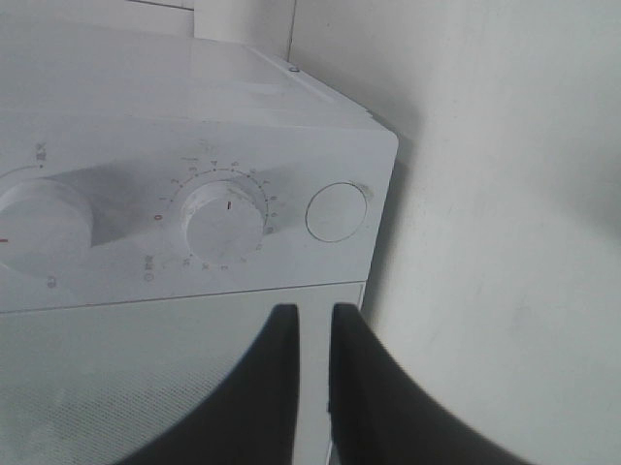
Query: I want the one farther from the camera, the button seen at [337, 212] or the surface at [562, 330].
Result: button seen at [337, 212]
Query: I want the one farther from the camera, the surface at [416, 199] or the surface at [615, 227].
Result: surface at [416, 199]
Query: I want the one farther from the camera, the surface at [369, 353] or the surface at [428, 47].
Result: surface at [428, 47]
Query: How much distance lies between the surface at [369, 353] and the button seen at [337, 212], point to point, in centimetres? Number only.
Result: 17.1
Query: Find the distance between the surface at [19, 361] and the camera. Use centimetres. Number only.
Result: 23.4
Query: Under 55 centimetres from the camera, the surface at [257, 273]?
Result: yes
